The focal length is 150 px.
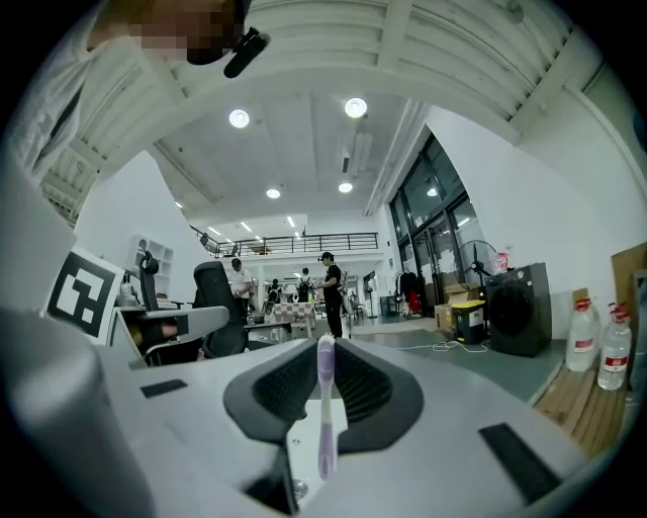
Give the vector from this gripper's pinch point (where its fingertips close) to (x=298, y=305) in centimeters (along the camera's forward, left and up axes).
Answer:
(200.9, 38.2, -56.6)

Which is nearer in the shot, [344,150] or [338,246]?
[344,150]

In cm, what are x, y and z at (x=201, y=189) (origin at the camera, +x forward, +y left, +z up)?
(551.1, 573.1, 332.3)

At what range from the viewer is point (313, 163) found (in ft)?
17.79

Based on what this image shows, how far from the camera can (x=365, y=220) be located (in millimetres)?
7122

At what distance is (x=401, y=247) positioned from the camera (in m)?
5.48

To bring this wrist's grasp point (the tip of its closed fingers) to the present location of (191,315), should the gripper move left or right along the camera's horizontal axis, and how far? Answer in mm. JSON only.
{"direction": "left", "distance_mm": 123}

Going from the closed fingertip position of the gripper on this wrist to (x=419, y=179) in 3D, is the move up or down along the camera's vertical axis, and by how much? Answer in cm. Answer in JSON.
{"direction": "up", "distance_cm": 262.9}

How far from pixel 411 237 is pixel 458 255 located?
6.605ft

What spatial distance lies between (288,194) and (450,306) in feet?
23.93

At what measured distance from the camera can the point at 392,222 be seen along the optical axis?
5.90m

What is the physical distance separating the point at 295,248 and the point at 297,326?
515.7 cm

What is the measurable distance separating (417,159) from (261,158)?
541.4 centimetres

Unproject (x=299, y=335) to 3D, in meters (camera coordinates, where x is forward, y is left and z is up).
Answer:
(3.068, 0.563, -1.581)

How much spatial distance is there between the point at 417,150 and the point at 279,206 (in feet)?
19.75

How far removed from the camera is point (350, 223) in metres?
7.11

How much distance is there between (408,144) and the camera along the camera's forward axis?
3.48m

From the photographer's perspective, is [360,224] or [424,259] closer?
[424,259]

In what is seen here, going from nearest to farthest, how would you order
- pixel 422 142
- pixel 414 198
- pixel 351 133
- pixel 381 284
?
1. pixel 422 142
2. pixel 351 133
3. pixel 414 198
4. pixel 381 284

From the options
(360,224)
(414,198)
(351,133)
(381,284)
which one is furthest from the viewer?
(360,224)

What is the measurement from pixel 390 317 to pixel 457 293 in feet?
10.11

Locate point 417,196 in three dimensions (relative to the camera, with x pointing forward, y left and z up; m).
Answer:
(4.289, -2.933, 2.096)

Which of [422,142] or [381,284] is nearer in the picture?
[422,142]

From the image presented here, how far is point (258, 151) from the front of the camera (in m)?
4.56

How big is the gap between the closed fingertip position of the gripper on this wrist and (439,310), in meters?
3.23

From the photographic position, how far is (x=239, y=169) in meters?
5.12

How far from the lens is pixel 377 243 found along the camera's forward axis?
267.74 inches
